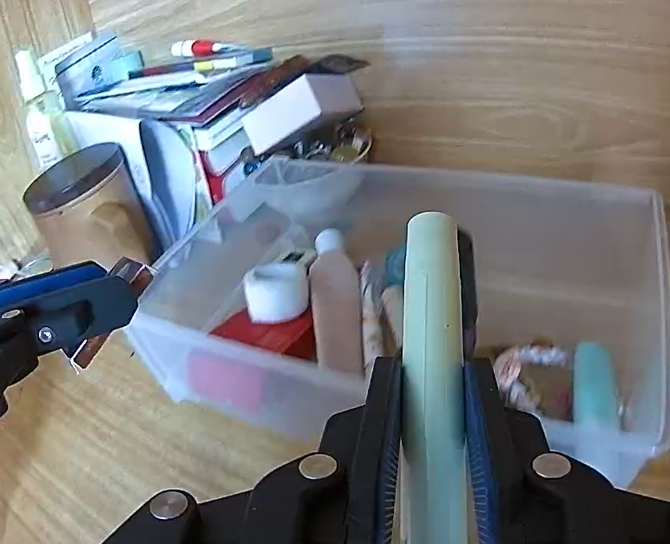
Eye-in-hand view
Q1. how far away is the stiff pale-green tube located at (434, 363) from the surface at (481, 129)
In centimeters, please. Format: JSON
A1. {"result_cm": 30.0}

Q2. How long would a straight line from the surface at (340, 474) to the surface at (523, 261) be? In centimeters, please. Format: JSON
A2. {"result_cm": 24.3}

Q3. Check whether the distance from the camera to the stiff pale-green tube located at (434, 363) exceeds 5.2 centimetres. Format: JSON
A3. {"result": true}

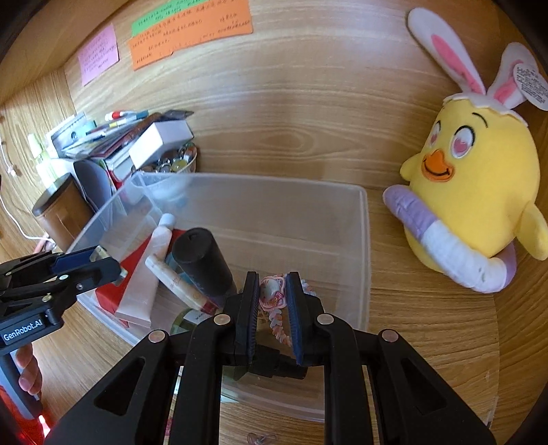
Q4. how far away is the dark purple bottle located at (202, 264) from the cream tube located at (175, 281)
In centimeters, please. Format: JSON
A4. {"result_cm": 7.6}

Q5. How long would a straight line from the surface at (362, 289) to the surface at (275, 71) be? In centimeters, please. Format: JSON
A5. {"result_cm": 24.2}

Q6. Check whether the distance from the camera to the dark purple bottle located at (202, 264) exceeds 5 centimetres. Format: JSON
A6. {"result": true}

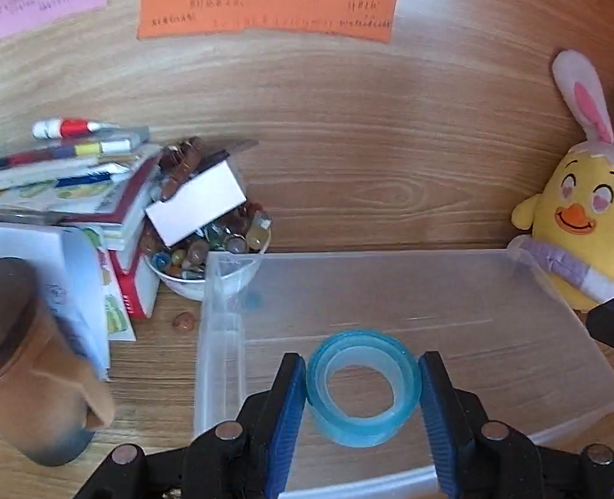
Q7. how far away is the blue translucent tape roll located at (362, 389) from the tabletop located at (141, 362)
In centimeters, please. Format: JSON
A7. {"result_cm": 17.2}

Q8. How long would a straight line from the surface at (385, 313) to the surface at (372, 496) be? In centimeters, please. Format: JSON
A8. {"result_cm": 17.9}

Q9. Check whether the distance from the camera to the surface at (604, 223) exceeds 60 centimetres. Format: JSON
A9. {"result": false}

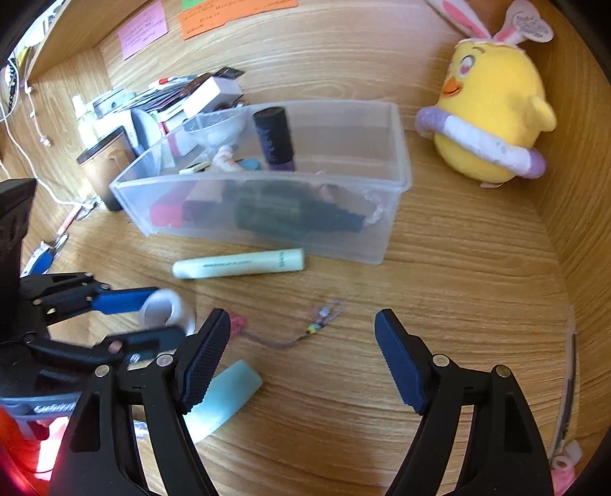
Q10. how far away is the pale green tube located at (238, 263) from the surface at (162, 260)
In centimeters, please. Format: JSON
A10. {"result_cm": 9.7}

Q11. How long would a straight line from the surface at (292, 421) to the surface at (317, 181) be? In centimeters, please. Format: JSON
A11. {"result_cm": 13.3}

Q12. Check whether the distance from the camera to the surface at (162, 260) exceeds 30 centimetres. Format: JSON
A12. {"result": false}

